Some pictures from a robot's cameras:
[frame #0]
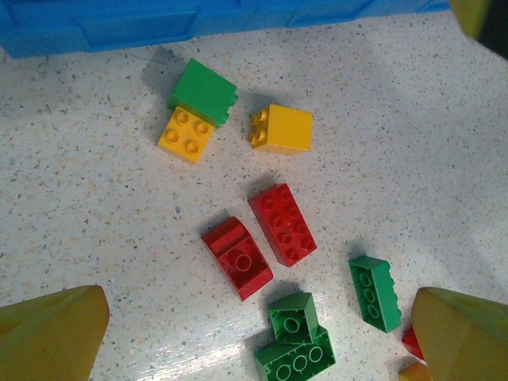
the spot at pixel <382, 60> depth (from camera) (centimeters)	32
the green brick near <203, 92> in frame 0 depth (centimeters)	22
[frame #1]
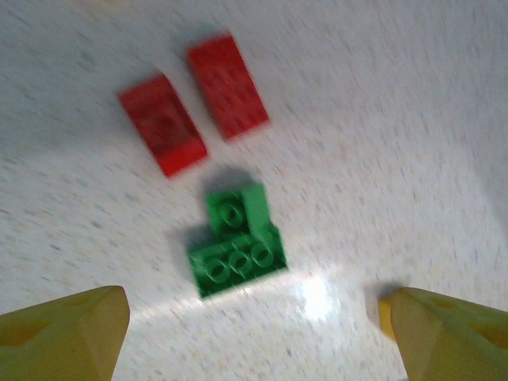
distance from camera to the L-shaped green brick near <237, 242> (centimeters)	21
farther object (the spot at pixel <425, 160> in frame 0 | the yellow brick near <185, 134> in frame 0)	spot at pixel <425, 160> in frame 0
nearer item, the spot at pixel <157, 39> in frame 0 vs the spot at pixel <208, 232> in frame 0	spot at pixel <157, 39> in frame 0
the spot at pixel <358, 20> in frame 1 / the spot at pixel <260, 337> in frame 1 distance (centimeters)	26
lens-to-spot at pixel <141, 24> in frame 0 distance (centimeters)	19
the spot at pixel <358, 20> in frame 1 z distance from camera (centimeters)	24
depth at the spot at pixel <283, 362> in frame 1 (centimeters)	25
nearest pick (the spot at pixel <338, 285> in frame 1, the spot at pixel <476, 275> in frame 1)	spot at pixel <338, 285> in frame 1
